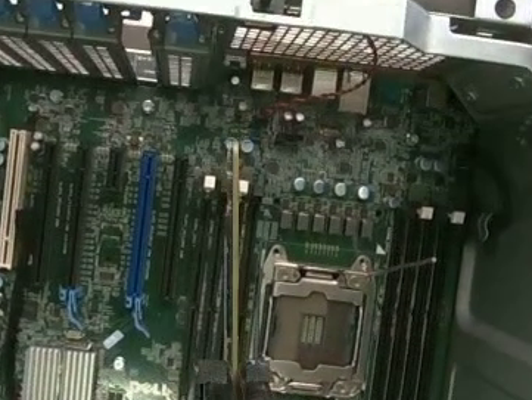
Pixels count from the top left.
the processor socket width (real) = 6.8 cm
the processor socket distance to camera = 37.2 cm
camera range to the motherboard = 36.6 cm
